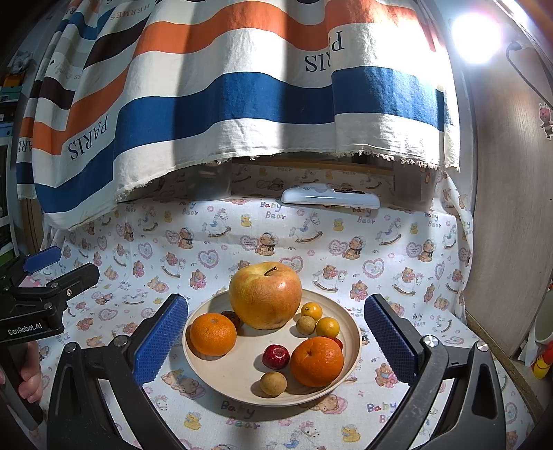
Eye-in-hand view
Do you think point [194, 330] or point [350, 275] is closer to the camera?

Point [194, 330].

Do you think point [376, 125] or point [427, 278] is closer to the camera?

Point [376, 125].

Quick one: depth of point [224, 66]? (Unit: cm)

~19.5 centimetres.

